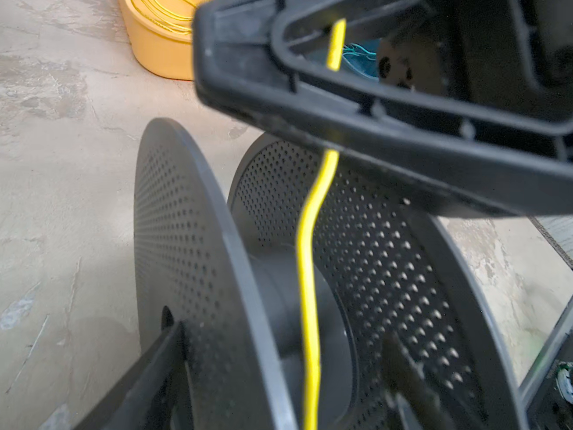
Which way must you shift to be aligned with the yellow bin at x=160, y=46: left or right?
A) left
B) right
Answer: A)
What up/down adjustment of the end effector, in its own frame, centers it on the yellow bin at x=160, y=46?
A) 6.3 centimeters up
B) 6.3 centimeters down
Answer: A)
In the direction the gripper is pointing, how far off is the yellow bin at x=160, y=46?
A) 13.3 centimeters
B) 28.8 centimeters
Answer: B)
